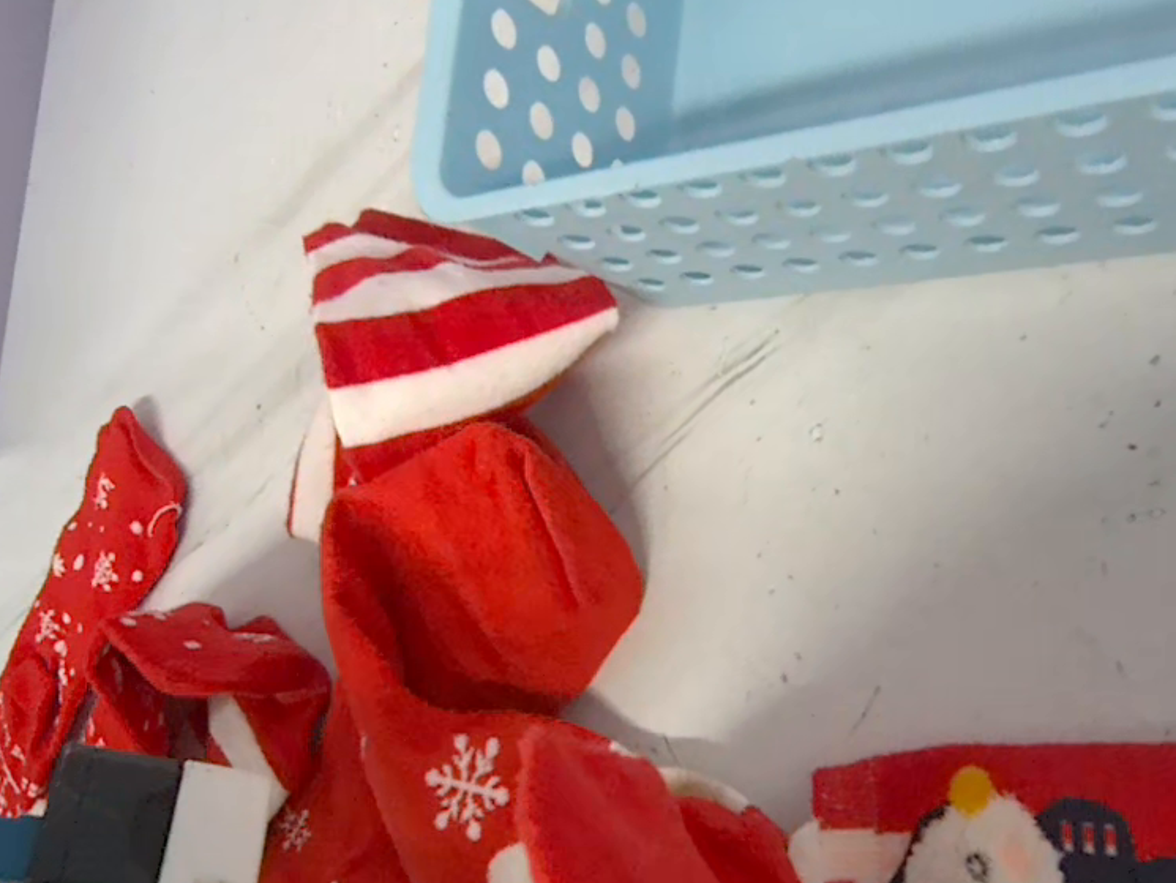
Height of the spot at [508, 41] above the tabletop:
0.07m
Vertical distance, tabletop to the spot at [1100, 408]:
0.00m
